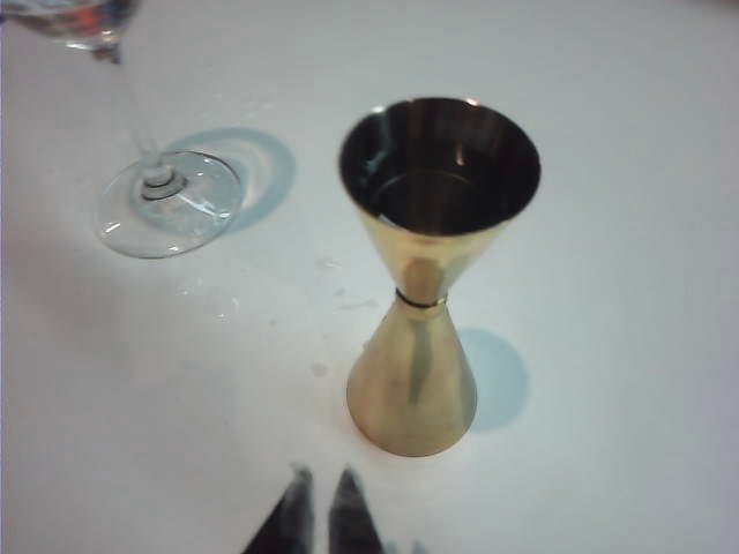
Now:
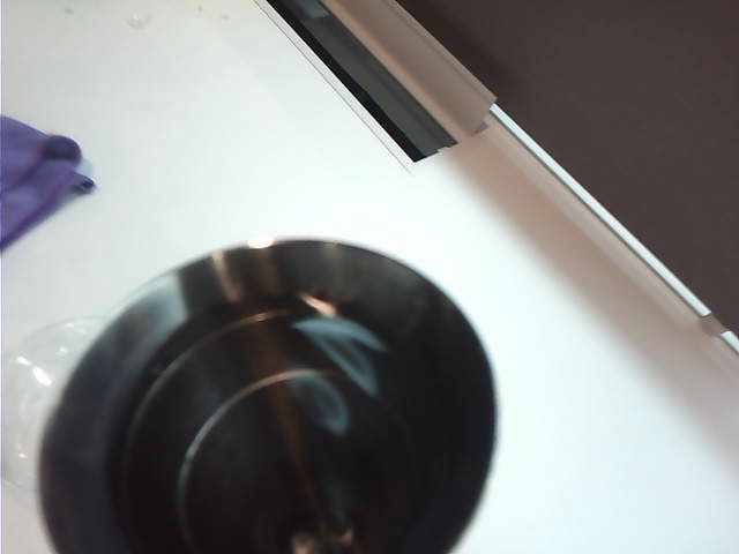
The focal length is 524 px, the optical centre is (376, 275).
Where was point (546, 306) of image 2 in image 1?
out of view
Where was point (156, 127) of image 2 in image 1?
out of view
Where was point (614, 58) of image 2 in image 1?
out of view
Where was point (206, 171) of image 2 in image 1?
out of view
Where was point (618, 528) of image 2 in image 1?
out of view
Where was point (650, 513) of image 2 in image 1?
out of view
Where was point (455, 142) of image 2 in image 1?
out of view
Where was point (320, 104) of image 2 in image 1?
out of view
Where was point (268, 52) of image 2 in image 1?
out of view
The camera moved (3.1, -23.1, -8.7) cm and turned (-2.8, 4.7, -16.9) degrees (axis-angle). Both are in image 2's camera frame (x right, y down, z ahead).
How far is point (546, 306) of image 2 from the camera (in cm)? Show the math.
Same point in image 1: out of view, so can't triangulate
Depth by eye ≈ 51.0 cm
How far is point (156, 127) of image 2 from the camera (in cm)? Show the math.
Same point in image 1: out of view, so can't triangulate
Depth by eye ≈ 51.7 cm
